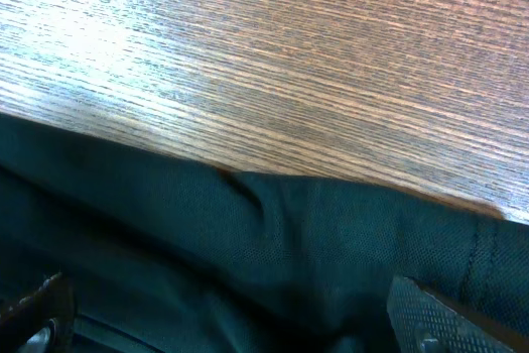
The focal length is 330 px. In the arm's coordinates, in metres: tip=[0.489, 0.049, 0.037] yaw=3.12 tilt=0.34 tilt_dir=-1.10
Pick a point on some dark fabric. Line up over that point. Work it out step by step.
Dark fabric: pixel (219, 261)
Where the gripper would land: (256, 241)
Offset right in the image ≈ -0.017 m
Offset up in the image ≈ -0.011 m
Image right, in the arm's axes = (cos(yaw), sin(yaw)) = (cos(3.12), sin(3.12)) = (-1.000, 0.022)
Image up, in the arm's axes = (-sin(yaw), cos(yaw)) = (-0.022, -1.000)
Move = offset right × image right + offset up × image up = -0.017 × (-1.000, 0.022) + (-0.011) × (-0.022, -1.000) = (0.017, 0.011) m
Target = tip + move = (0.489, 0.049) + (0.017, 0.011) = (0.506, 0.060) m
Length of the move = √(0.017² + 0.011²) = 0.02025 m
Already lined up (within 0.02 m)? 0.02025 ≥ 0.02, so no
